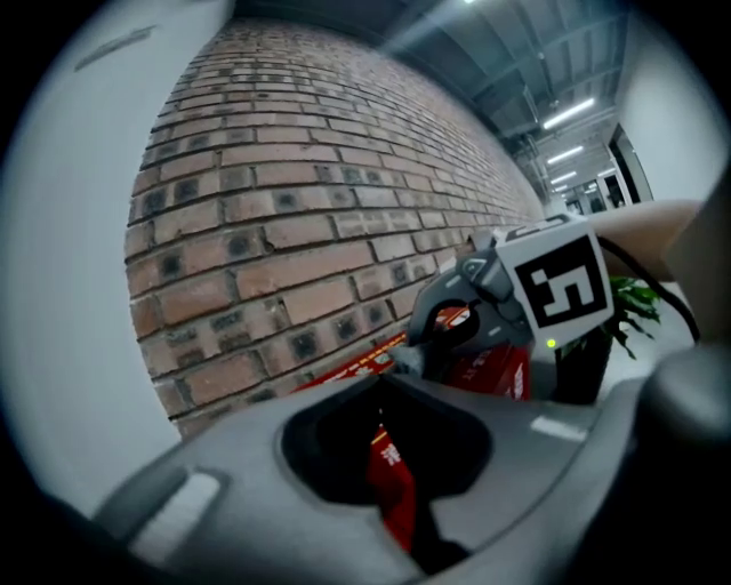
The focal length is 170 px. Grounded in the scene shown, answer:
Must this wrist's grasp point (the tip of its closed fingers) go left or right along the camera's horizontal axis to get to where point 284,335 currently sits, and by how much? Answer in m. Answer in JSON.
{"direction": "left", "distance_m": 0.137}

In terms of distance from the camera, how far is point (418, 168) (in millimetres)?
464

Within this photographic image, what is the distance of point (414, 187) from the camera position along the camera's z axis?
433 millimetres

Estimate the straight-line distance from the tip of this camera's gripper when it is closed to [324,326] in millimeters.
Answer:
178

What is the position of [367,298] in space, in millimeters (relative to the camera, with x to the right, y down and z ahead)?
(-10, 15, 313)

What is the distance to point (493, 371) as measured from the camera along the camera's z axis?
0.491 ft

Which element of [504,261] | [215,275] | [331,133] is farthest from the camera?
[331,133]

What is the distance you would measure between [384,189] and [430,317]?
0.339 metres

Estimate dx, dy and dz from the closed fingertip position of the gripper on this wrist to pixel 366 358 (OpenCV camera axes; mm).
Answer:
(-18, 51, 145)

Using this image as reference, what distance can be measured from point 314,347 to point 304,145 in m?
0.397

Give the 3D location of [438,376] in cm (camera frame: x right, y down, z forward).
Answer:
(6.9, 9.1, 16.6)

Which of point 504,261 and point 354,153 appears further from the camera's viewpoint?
point 354,153

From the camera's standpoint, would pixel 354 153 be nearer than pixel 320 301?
No

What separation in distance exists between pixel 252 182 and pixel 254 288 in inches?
7.25

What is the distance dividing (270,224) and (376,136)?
15.96 inches

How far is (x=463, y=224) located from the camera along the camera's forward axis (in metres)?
0.542

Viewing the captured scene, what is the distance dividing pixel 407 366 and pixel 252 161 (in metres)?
0.399

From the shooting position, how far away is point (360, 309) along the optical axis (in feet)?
0.995

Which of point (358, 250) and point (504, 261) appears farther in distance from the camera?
point (358, 250)

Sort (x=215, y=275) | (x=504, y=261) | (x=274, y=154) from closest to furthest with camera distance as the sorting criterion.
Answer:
(x=504, y=261), (x=215, y=275), (x=274, y=154)

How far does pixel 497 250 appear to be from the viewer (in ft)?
0.317

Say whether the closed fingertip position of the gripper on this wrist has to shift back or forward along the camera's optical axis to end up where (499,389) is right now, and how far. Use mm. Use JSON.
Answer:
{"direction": "forward", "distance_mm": 45}

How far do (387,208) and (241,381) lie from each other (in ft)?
1.385

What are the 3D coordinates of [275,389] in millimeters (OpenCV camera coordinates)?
(-142, 145, 214)

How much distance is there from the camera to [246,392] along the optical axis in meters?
0.192

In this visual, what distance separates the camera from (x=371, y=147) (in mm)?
377

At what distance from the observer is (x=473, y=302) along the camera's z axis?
0.146 metres
